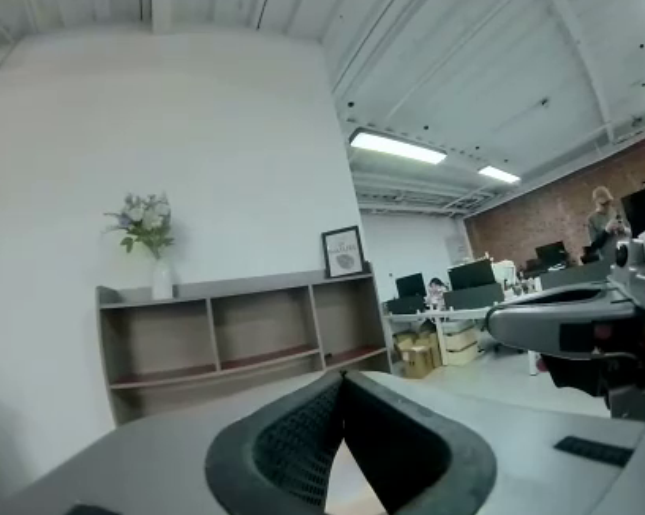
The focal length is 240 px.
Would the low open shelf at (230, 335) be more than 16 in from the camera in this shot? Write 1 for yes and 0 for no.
1
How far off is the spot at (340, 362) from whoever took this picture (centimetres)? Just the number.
77.0
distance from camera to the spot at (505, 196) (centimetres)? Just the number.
481.4
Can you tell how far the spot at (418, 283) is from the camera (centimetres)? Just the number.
373.2
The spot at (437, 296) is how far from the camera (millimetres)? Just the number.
3501
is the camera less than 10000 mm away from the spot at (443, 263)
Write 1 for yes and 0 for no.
1
